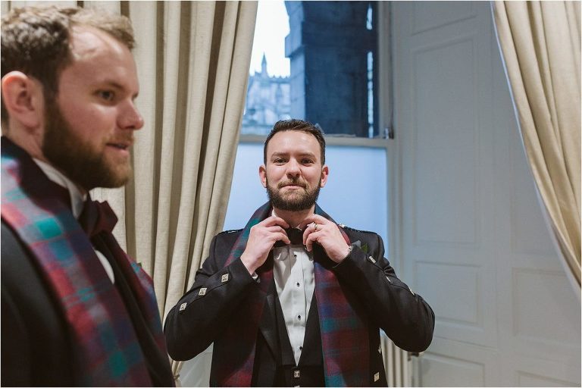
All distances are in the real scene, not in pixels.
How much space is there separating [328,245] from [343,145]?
153 cm

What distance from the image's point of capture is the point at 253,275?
4.27 feet

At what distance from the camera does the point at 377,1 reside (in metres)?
2.93

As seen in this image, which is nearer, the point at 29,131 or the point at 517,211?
the point at 29,131

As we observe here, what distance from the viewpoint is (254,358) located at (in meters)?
1.32

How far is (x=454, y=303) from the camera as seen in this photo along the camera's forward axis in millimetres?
2605

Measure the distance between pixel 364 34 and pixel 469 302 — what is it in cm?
166

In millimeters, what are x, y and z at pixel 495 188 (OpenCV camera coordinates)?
(1051, -29, 2479)

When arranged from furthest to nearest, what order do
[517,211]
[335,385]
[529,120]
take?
1. [517,211]
2. [529,120]
3. [335,385]

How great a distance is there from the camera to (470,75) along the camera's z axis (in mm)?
2580

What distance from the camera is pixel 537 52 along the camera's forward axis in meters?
2.06

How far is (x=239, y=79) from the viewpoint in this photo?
1.73 metres

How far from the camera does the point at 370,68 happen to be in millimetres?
2928

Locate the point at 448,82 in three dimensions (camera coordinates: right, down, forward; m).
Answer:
(0.87, -0.61, 2.66)

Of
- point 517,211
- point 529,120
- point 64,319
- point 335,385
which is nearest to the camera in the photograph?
point 64,319

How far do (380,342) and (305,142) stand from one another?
2.07 feet

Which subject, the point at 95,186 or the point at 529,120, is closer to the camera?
the point at 95,186

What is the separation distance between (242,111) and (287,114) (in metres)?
1.00

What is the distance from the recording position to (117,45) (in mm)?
744

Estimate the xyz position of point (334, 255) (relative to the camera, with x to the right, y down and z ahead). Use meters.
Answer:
(0.12, 0.17, 1.32)

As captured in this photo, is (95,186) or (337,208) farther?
(337,208)

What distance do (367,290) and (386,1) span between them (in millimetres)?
2172

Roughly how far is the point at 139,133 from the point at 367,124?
5.46ft
